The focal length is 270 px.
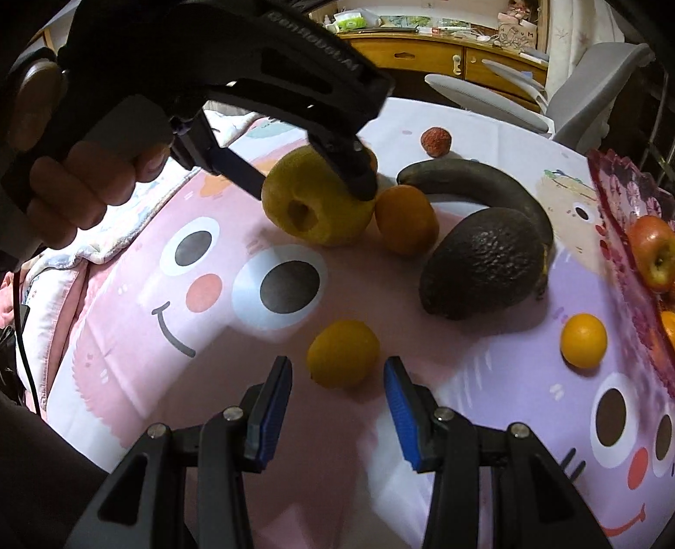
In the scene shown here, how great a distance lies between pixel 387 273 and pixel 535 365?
110 mm

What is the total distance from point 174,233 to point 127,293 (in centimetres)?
7.8

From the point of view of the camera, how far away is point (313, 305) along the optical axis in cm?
16.1

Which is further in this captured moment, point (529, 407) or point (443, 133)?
point (443, 133)

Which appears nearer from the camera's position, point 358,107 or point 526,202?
point 358,107

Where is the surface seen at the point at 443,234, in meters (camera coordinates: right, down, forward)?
(0.076, -0.030, 0.179)

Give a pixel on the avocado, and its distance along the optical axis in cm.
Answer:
(482, 264), 11.1 cm

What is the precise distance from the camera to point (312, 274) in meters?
0.175

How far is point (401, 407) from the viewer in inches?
3.35

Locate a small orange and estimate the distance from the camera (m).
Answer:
(343,352), 0.116 m

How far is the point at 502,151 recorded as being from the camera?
23.9cm

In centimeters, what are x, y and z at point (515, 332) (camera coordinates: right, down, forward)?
(10.6, 3.3, 13.0)

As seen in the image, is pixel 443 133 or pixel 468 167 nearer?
pixel 468 167

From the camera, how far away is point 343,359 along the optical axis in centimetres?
11.5

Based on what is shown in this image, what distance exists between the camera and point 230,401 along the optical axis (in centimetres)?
13.3

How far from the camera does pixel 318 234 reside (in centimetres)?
15.8

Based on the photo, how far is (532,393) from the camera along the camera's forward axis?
0.352 ft

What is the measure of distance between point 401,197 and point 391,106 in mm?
277

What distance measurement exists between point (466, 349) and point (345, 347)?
0.070 meters
